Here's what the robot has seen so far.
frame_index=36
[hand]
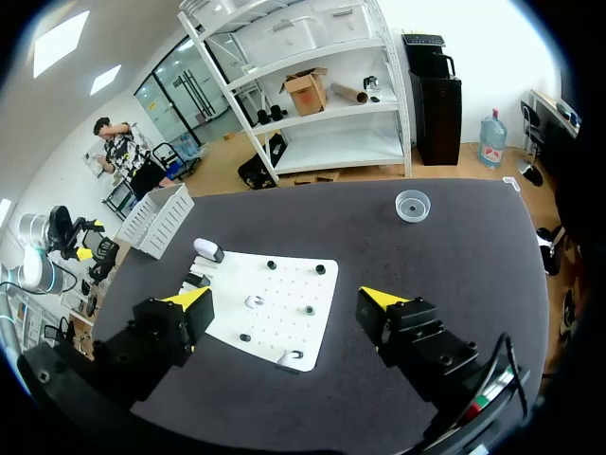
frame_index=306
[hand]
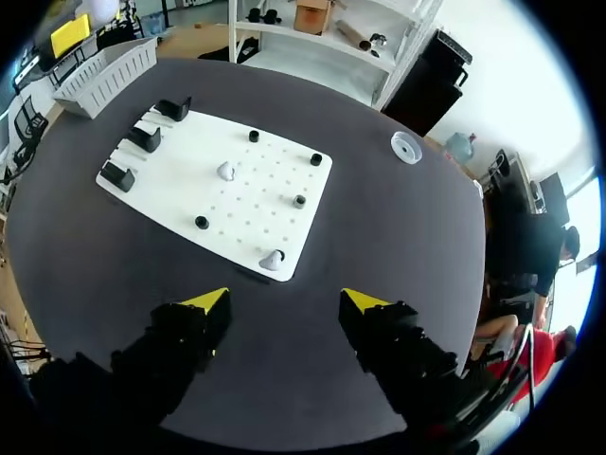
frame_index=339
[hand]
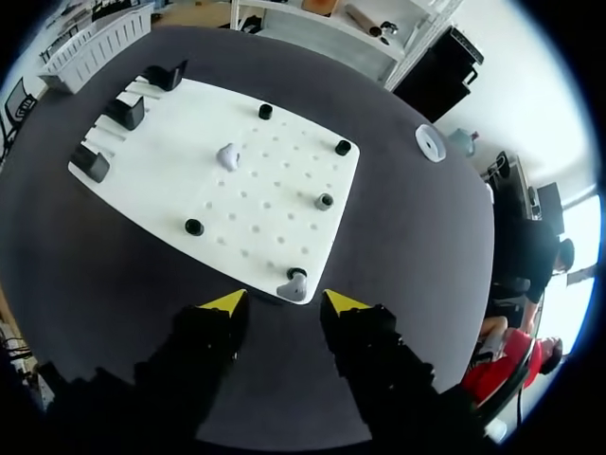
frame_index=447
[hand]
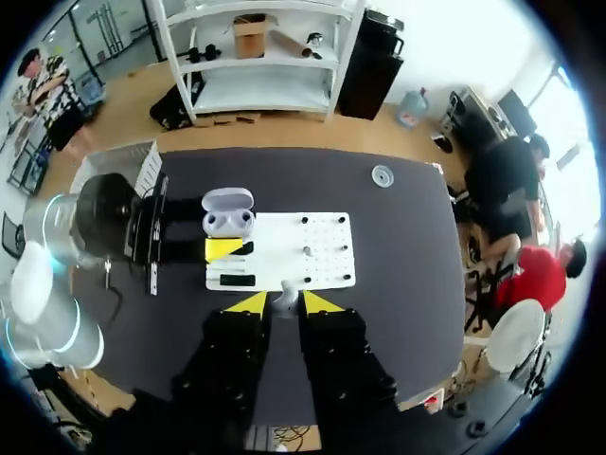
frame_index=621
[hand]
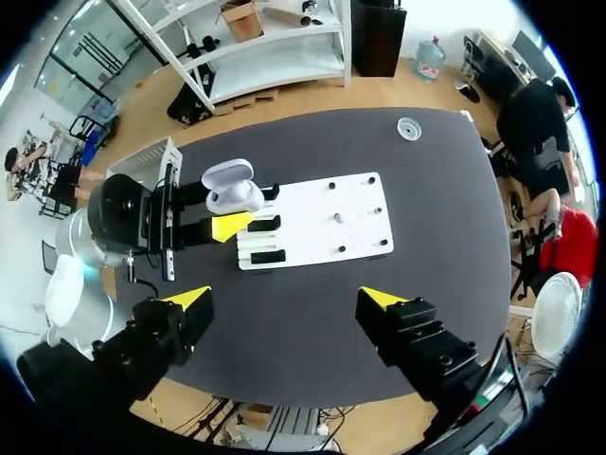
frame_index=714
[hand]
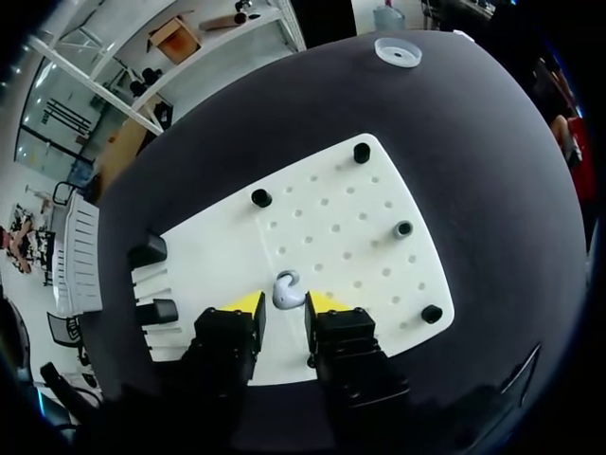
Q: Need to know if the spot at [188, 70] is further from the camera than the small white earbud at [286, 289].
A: Yes.
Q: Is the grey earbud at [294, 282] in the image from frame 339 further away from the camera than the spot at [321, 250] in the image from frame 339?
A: No.
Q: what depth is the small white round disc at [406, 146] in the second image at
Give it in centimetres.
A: About 29.1 centimetres.
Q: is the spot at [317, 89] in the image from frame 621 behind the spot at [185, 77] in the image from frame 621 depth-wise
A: Yes.
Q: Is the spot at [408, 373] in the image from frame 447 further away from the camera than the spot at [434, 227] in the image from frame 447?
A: No.
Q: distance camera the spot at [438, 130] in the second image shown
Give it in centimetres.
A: About 144.1 centimetres.
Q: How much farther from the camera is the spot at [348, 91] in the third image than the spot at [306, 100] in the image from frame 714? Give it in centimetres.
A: 4.8 centimetres.
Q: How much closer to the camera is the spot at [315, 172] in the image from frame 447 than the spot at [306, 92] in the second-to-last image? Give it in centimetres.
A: 88.1 centimetres.
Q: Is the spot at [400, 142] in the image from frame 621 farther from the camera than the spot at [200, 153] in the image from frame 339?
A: Yes.
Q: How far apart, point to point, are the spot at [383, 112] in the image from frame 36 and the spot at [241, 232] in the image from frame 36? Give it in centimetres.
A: About 172.1 centimetres.
